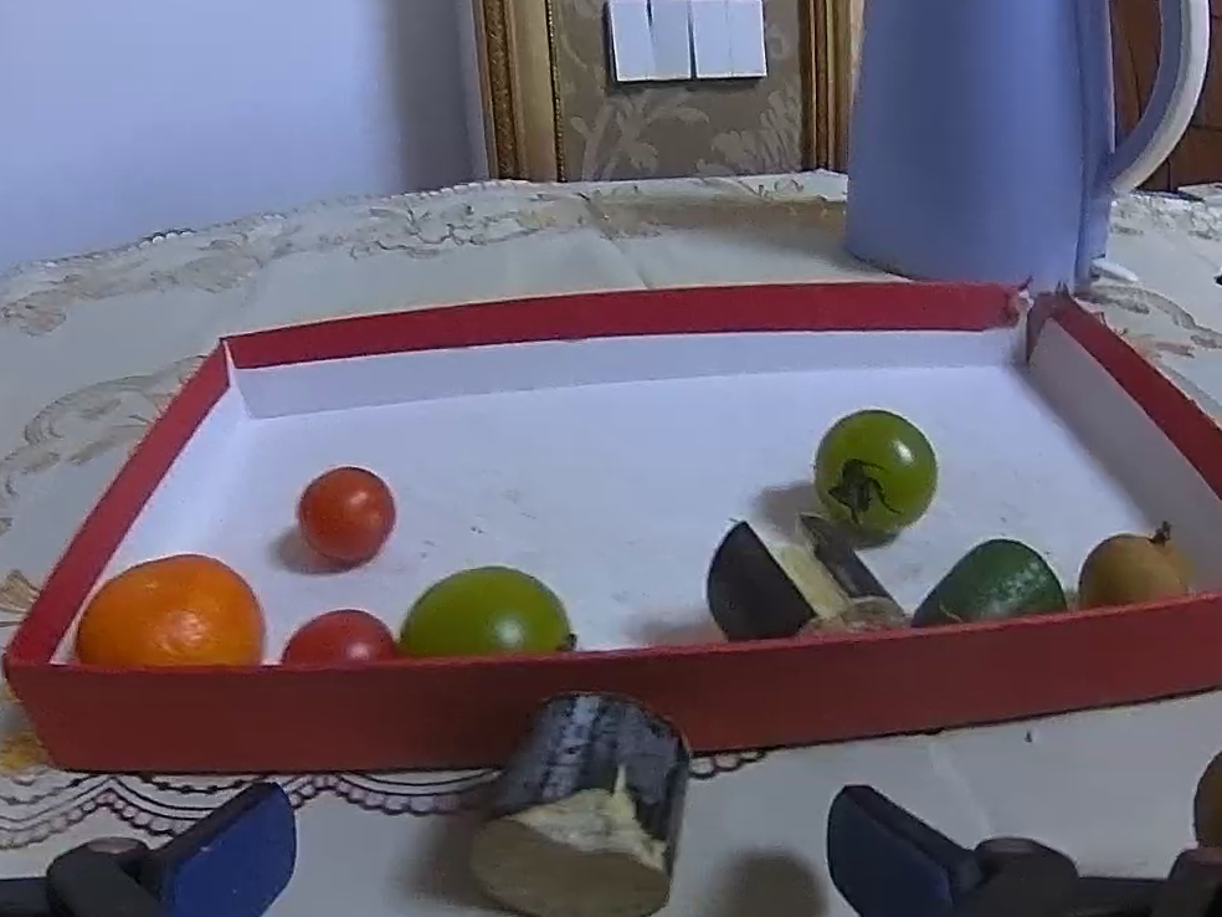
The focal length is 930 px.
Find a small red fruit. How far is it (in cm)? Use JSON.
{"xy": [344, 633], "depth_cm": 19.4}
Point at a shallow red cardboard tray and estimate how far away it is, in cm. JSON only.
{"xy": [807, 688], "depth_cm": 17.6}
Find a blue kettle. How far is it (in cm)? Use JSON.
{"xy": [986, 162], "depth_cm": 39.6}
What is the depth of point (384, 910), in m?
0.165
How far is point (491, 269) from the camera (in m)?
0.481
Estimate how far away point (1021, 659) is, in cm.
17.4
